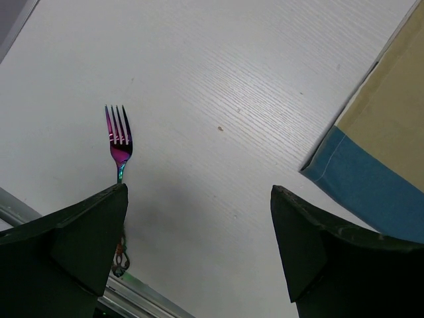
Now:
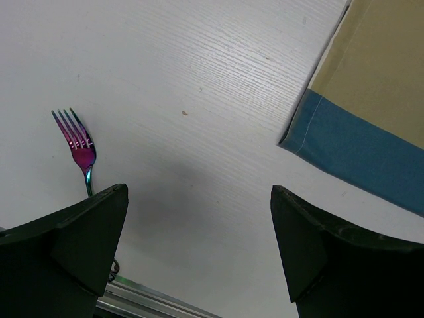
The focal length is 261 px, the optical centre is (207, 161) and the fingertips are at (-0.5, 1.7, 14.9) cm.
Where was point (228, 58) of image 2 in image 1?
[268, 88]
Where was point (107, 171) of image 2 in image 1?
[139, 169]
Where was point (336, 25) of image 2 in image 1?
[365, 76]
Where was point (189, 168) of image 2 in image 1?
[215, 179]
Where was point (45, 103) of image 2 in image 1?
[97, 97]
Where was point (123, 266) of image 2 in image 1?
[133, 263]
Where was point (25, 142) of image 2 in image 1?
[71, 128]
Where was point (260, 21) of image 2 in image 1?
[299, 61]
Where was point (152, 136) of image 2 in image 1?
[186, 144]
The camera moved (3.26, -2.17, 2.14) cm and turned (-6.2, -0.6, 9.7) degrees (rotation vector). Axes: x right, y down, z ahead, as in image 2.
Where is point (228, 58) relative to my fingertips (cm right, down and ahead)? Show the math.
Match in image 1: (268, 88)
Lens distortion: small
Without the rotation = (268, 88) rotated by (6.2, 0.6, -9.7) degrees = (257, 46)
Disparity in x = 257 - 228 = 29 px
Pixels from centre = 257 - 207 = 50 px
Depth = (focal length * move right - pixels from centre * move ahead) / disparity = (261 * 3.26 - 50 * 2.14) / 29 = (850.86 - 107) / 29 = 743.86 / 29 = 25.7 cm
Right of the camera = (x - centre x) * depth / focal length = (228 - 207) * 25.7 / 261 = 2.1 cm
Down from the camera = (y - centre y) * depth / focal length = (58 - 161) * 25.7 / 261 = -10.1 cm
From the fingertips = (right, down, depth) - fingertips = (2.1, -10.1, 25.7) - (-0.5, 1.7, 14.9) = (2.6, -11.8, 10.8) cm
Would closing now pinch that exact spot? no
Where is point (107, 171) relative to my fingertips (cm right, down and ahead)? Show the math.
Match in image 1: (139, 169)
Lens distortion: small
Without the rotation = (139, 169) rotated by (6.2, 0.6, -9.7) degrees = (142, 152)
Disparity in x = 142 - 107 = 35 px
Pixels from centre = 142 - 207 = -65 px
Depth = (focal length * move right - pixels from centre * move ahead) / disparity = (261 * 3.26 - (-65) * 2.14) / 35 = (850.86 - (-139.1)) / 35 = 989.96 / 35 = 28.3 cm
Right of the camera = (x - centre x) * depth / focal length = (107 - 207) * 28.3 / 261 = -10.8 cm
Down from the camera = (y - centre y) * depth / focal length = (171 - 161) * 28.3 / 261 = 1.1 cm
From the fingertips = (right, down, depth) - fingertips = (-10.8, 1.1, 28.3) - (-0.5, 1.7, 14.9) = (-10.3, -0.6, 13.4) cm
Would closing now pinch that exact spot? no
